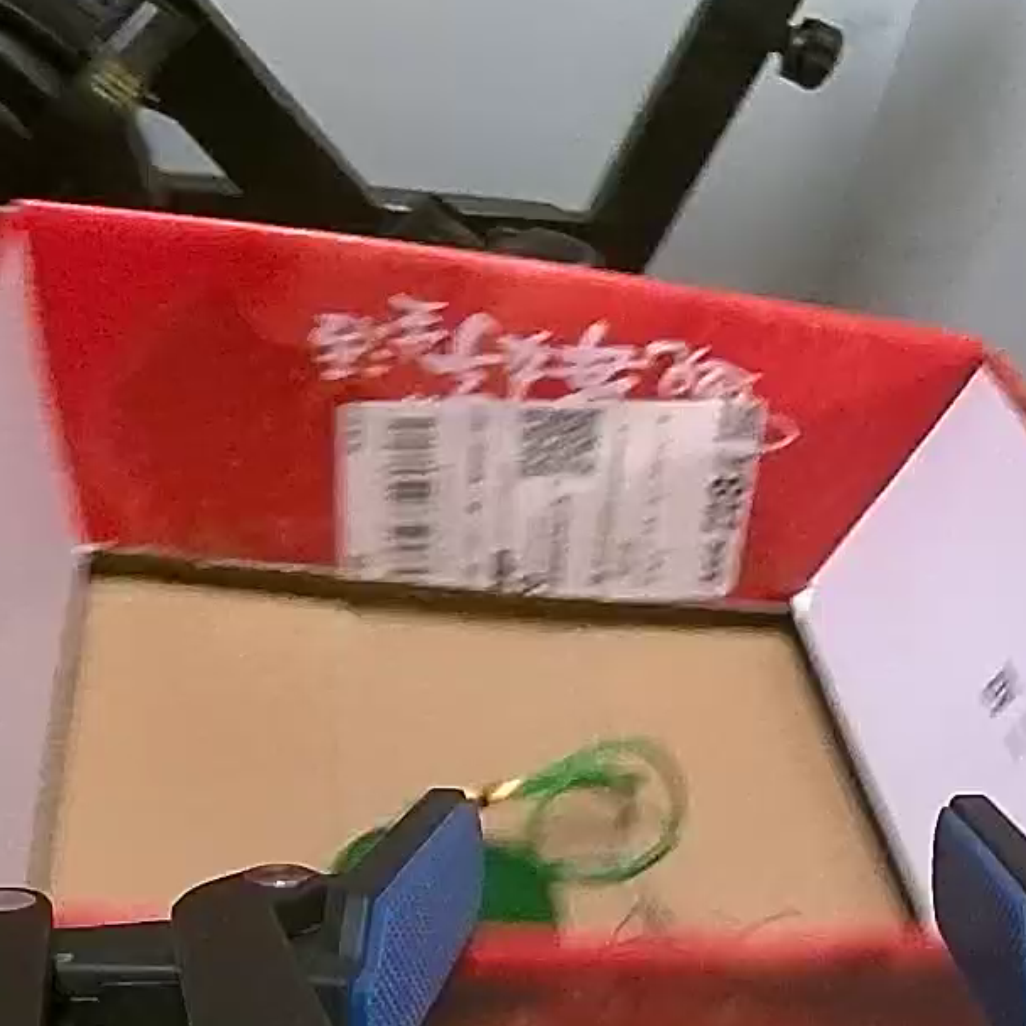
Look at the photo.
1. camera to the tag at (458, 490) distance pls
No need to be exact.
37cm
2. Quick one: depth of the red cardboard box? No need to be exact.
33cm
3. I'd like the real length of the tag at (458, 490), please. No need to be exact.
13cm
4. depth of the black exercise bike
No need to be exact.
71cm
